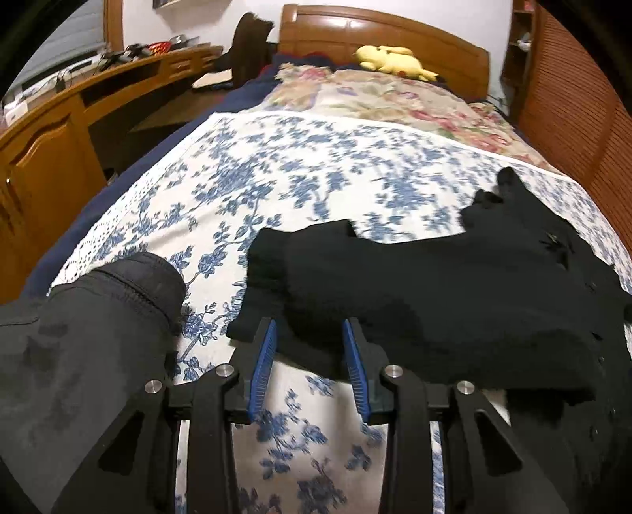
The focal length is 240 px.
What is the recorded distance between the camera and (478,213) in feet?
0.774

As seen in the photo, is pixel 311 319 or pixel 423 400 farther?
pixel 311 319

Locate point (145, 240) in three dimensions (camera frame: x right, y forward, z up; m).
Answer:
(-0.161, 0.199, 0.027)

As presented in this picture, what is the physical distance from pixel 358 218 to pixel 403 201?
0.222ft

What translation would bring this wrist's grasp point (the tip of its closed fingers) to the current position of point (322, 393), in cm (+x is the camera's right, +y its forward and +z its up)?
(0.8, 0.1, -4.0)

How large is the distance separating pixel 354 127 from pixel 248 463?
1.656 feet

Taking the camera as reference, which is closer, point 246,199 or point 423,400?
point 423,400

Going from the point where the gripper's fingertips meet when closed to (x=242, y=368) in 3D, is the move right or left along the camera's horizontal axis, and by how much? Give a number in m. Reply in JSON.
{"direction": "left", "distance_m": 0.024}

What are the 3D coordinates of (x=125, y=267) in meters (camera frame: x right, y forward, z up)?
(-0.105, 0.111, 0.000)

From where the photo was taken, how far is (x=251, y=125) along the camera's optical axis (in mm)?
394

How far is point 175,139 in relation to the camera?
0.362m

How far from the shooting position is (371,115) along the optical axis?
1.615ft

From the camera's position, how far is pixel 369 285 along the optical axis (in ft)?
0.470

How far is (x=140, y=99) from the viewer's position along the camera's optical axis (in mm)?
642

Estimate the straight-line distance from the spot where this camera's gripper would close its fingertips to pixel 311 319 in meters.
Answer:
0.011

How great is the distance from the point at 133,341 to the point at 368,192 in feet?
0.831

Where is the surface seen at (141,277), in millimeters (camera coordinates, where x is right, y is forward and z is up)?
(-94, 113, -6)

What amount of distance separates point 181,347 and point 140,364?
47 millimetres

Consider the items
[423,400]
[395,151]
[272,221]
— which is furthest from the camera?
[395,151]

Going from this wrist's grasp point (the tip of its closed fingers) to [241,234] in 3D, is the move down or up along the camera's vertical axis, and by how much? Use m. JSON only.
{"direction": "up", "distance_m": 0.064}

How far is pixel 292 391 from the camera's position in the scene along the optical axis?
131mm

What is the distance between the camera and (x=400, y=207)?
0.800ft

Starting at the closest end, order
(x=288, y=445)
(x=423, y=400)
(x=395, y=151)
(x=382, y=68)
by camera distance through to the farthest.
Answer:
1. (x=423, y=400)
2. (x=288, y=445)
3. (x=395, y=151)
4. (x=382, y=68)

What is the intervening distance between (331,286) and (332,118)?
44.6 cm

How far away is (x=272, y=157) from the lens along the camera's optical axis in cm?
30.5

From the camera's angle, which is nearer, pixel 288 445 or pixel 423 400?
pixel 423 400

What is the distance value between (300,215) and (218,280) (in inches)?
3.85
